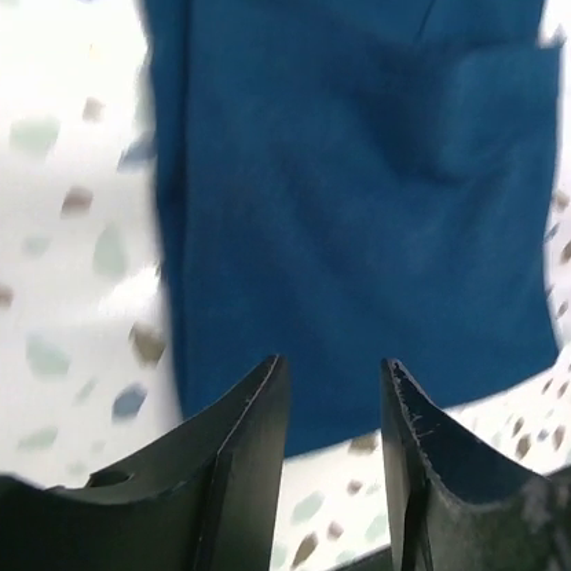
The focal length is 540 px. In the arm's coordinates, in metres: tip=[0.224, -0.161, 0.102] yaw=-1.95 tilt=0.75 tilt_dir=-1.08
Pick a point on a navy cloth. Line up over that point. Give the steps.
Navy cloth: pixel (358, 95)
Where the gripper would land: (227, 282)
Gap right in the picture ≈ 0.062 m
Gap up in the picture ≈ 0.075 m
Picture right, in the arm's axes = (cos(yaw), sin(yaw)) = (cos(-1.95), sin(-1.95)) = (-0.370, -0.929)
Picture up, in the arm's axes = (-sin(yaw), cos(yaw)) = (0.929, -0.370)
Move = gap right · picture right + gap up · picture up = 0.062 · (-0.370, -0.929) + 0.075 · (0.929, -0.370) = (0.047, -0.085) m
Goal = tip + move = (0.224, -0.161) + (0.047, -0.085) = (0.271, -0.246) m
Distance to move = √(0.047² + (-0.085)²) = 0.097 m
Lined up before the move (within 0.02 m)? 0.097 ≥ 0.02, so no
